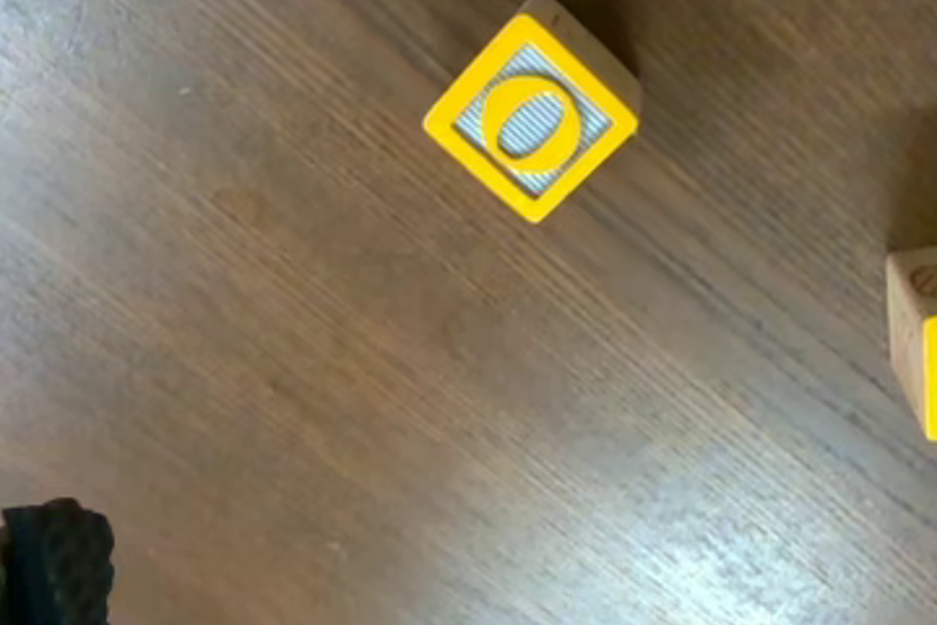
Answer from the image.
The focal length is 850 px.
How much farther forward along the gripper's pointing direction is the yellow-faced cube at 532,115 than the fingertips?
About 8 cm
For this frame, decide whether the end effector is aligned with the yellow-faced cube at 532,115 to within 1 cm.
No
